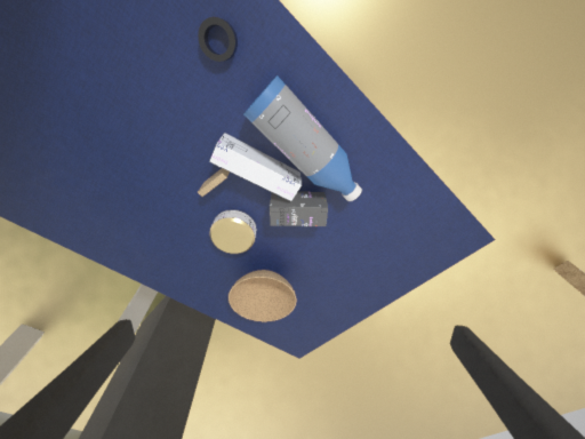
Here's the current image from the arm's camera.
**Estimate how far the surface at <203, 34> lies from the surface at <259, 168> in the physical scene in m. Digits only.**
0.182

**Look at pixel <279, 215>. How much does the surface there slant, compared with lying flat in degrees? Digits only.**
0

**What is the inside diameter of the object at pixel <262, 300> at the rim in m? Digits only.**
0.139

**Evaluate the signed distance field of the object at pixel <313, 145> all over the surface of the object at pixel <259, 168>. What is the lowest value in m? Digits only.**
0.013

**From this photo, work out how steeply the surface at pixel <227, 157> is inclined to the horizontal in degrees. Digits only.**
1

